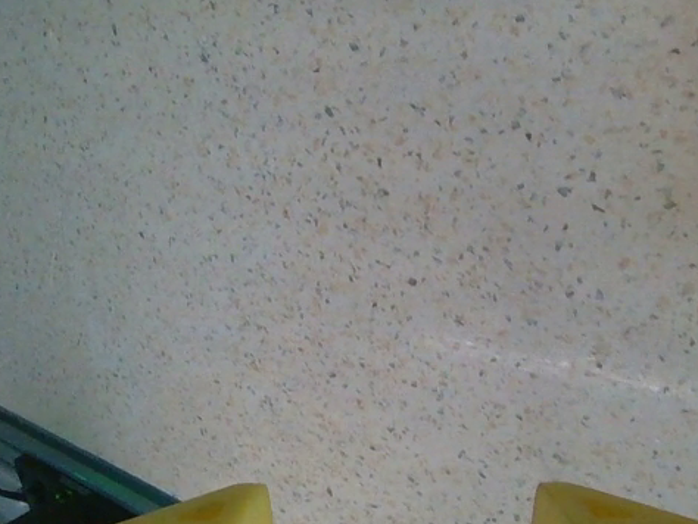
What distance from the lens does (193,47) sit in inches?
10.51

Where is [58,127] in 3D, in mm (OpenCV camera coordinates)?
(-169, -78, 354)

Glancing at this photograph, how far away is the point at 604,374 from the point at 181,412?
0.265m

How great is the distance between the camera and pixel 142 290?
351 mm

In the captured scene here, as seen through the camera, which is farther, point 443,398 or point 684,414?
point 443,398

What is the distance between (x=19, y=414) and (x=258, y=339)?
0.361 metres

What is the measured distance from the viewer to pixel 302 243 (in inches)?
10.23

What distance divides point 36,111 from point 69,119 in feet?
0.115

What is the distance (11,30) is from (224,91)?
0.176 m

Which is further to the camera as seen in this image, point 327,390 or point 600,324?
point 327,390

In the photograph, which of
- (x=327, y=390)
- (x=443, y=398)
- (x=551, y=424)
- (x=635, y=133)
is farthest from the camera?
(x=327, y=390)

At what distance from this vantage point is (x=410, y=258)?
0.227 metres

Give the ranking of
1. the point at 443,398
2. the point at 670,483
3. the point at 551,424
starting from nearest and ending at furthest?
1. the point at 670,483
2. the point at 551,424
3. the point at 443,398

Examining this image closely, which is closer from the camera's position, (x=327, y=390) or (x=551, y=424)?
(x=551, y=424)

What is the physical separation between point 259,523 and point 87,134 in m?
0.304

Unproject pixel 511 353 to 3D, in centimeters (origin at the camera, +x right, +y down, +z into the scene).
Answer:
(6.1, 3.5, 21.1)

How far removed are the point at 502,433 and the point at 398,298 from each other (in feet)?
0.225

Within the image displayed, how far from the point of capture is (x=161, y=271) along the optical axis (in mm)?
332

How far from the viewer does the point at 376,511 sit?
281 millimetres

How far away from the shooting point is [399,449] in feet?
0.851

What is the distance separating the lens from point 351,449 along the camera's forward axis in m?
0.280

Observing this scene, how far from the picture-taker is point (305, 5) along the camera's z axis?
0.736 feet

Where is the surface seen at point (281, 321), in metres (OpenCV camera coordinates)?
(-0.032, 0.029, 0.283)
